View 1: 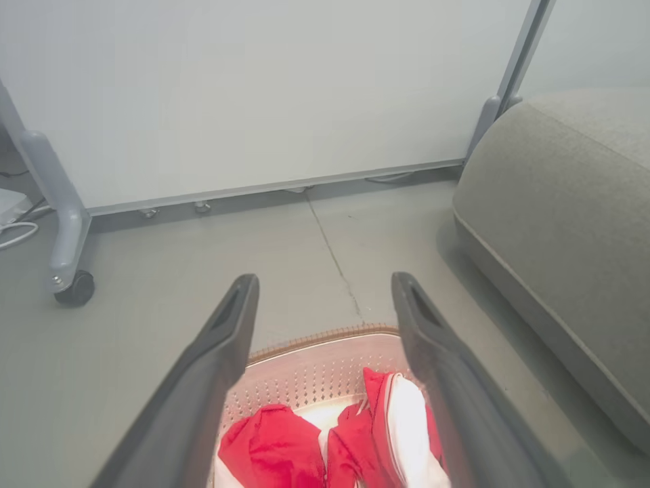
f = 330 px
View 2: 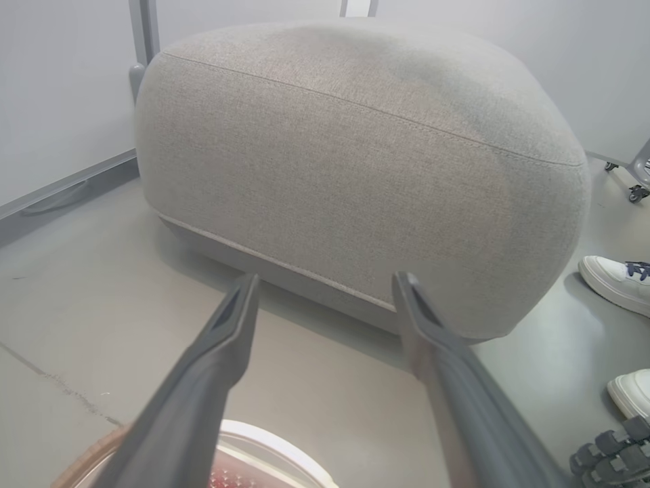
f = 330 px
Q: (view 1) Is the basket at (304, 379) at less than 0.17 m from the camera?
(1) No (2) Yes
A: 1
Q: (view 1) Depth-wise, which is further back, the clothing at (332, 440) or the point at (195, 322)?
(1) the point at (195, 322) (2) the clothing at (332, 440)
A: 1
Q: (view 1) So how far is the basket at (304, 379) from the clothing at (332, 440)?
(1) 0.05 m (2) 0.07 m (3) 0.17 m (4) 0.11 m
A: 2
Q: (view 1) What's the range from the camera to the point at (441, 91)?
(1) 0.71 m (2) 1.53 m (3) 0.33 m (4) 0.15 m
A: 1
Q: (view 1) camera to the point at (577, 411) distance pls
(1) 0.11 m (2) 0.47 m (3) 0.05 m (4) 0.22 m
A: 2
